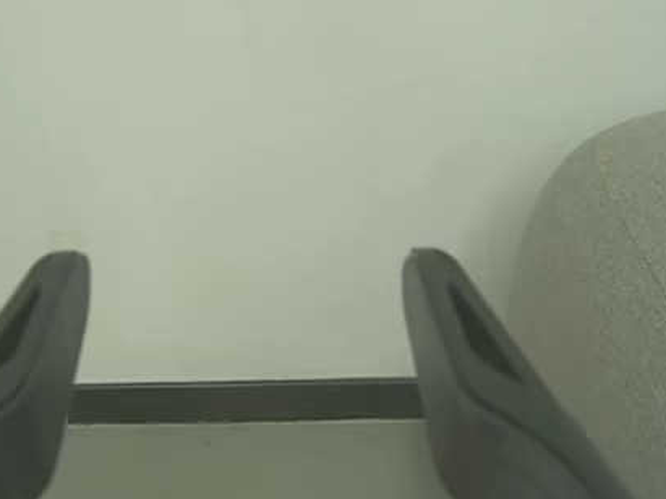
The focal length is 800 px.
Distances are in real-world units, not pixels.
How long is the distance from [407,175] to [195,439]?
328 mm

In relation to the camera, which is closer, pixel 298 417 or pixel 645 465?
pixel 645 465

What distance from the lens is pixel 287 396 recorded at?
0.74 metres

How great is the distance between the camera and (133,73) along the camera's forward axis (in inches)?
22.86

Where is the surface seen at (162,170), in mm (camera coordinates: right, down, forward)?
(-134, -63, 624)

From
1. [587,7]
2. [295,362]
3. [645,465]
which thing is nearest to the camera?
[645,465]

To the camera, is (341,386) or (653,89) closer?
(653,89)

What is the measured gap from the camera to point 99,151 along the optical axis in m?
0.62

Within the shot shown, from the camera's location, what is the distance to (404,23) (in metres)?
0.55

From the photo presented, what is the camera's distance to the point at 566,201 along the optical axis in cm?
47.8

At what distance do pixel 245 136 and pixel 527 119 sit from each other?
0.674 feet

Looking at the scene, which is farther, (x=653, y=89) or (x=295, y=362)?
(x=295, y=362)

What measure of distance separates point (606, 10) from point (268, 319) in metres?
0.36

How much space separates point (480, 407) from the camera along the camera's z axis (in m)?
0.09

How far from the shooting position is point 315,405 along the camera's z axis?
74.2 cm

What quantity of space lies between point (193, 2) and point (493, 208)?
0.27 metres

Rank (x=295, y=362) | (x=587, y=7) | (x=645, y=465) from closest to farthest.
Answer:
(x=645, y=465) → (x=587, y=7) → (x=295, y=362)

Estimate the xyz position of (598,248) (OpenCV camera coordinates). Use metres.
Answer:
(0.138, -0.001, 0.424)

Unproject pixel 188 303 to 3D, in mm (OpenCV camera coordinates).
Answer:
(-126, 47, 694)

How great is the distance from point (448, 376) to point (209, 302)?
609mm

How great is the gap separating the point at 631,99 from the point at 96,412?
54.2 centimetres

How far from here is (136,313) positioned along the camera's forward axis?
0.70 m

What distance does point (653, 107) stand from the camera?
0.57 m
